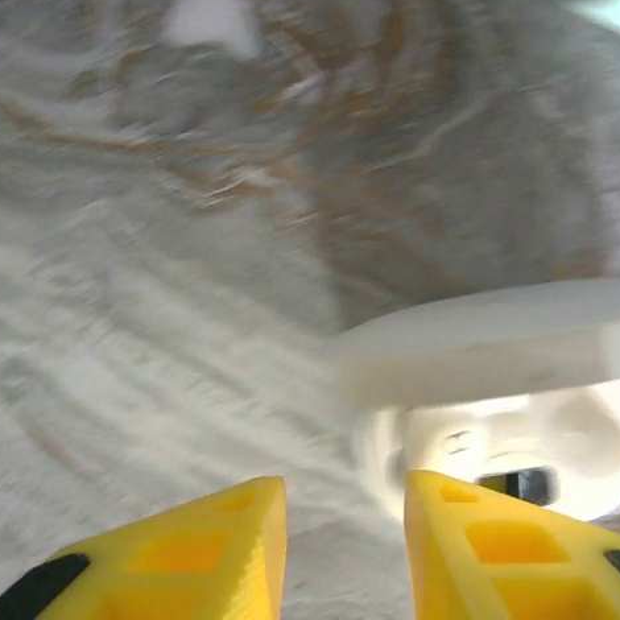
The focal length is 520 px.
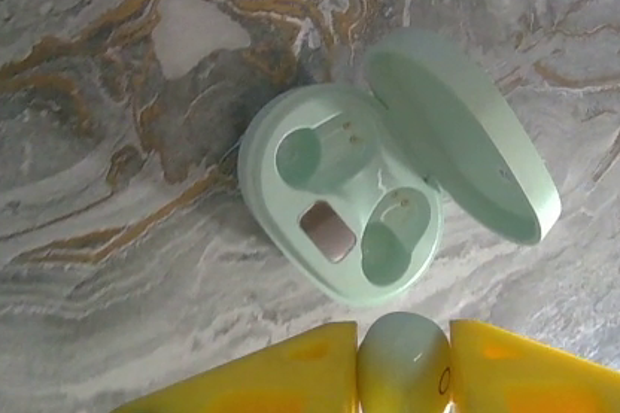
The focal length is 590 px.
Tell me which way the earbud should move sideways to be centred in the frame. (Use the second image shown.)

left

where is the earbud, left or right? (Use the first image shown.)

left

